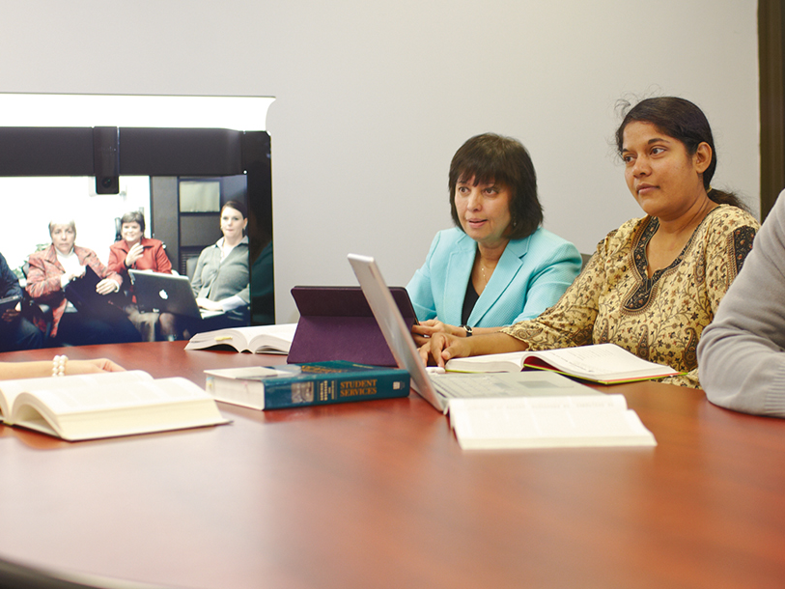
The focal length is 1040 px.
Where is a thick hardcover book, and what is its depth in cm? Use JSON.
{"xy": [306, 385], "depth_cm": 135.7}
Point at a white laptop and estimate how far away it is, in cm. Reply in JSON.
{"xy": [445, 381], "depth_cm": 141.9}
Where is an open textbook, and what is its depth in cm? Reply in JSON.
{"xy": [94, 406], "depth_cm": 120.3}
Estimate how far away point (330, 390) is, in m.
1.369
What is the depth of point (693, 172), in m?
2.046
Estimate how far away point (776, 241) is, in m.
1.527
